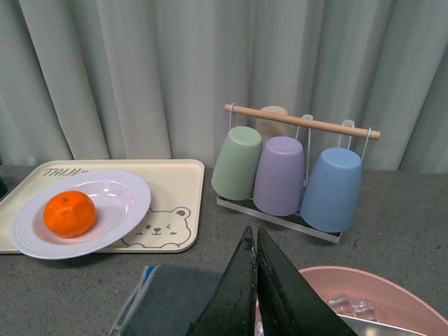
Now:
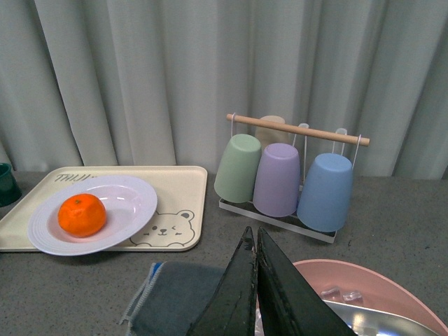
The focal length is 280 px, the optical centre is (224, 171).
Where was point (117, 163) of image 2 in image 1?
[109, 156]
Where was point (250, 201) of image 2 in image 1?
[250, 197]
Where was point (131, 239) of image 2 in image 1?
[122, 240]
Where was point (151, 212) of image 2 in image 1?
[144, 210]
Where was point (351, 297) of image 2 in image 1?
[362, 307]
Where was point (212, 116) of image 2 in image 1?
[209, 107]
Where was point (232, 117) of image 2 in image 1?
[231, 108]
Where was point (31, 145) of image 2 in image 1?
[17, 138]
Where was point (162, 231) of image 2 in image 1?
[156, 230]
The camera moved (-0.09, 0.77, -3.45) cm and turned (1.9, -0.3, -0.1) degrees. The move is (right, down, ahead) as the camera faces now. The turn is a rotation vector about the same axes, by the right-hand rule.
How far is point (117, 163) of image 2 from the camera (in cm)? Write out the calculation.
In image 1: (109, 156)
Lens distortion: small
Corrected for the turn = (109, 156) rotated by (-1.9, 0.3, 0.1) degrees = (111, 165)
Shift in x = 111 − 117 = -6 px, too small to triangulate
Estimated depth ≈ 70.9 cm
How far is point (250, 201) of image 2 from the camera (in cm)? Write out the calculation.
In image 1: (250, 197)
Lens distortion: small
Corrected for the turn = (250, 197) rotated by (-1.9, 0.3, 0.1) degrees = (252, 206)
Shift in y = 206 − 201 = 5 px, too small to triangulate
Estimated depth ≈ 55.6 cm
